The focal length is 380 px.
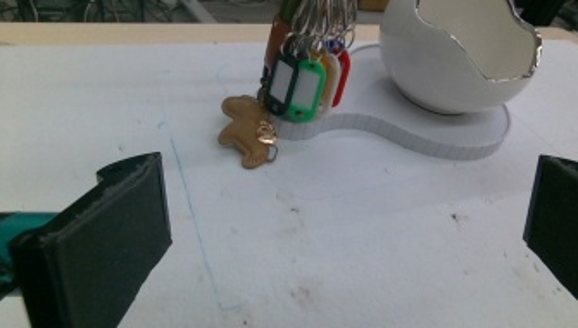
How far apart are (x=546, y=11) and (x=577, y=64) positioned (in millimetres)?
1066

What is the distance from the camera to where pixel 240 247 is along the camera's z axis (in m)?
0.213

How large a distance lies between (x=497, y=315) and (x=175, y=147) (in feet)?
0.735

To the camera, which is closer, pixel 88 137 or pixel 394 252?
pixel 394 252

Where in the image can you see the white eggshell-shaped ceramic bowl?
(458, 37)

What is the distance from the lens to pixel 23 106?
0.852ft

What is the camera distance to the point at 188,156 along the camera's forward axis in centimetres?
25.5

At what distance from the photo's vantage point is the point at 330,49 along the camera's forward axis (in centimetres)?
24.3

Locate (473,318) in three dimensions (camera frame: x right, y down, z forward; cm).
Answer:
(10.3, 8.6, 20.6)

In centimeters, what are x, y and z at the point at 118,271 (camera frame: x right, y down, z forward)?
(-3.1, 2.0, 7.0)

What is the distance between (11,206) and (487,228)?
0.955ft

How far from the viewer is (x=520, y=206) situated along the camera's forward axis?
278mm

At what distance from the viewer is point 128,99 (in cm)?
28.4

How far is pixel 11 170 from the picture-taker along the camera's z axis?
223 millimetres

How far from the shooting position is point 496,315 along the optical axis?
0.210m

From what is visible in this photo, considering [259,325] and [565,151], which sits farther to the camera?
[565,151]

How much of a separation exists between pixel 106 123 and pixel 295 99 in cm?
13.2
